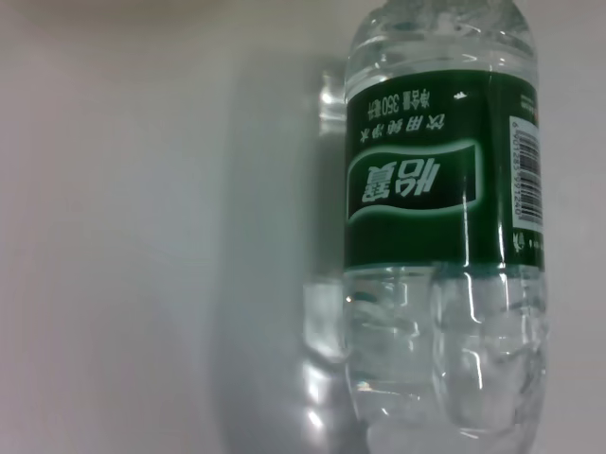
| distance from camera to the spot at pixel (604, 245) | 242 mm. |
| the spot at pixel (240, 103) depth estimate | 202 mm. |
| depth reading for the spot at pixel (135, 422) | 182 mm. |
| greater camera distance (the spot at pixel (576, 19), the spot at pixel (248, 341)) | The spot at pixel (576, 19). |
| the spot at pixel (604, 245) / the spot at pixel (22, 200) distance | 222 mm. |
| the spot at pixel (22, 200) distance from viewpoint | 179 mm. |
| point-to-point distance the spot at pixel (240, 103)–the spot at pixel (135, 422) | 111 mm. |
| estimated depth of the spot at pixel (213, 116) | 199 mm. |
